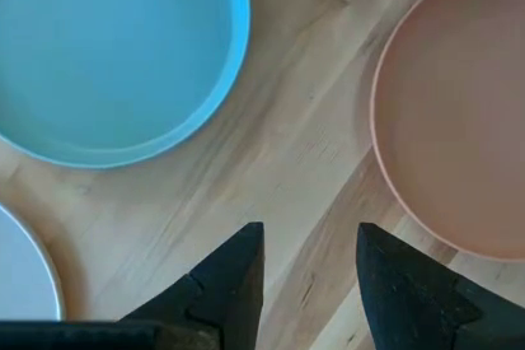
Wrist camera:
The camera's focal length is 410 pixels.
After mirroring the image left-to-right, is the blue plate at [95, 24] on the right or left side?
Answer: Right
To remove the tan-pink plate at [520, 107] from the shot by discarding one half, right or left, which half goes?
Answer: Right
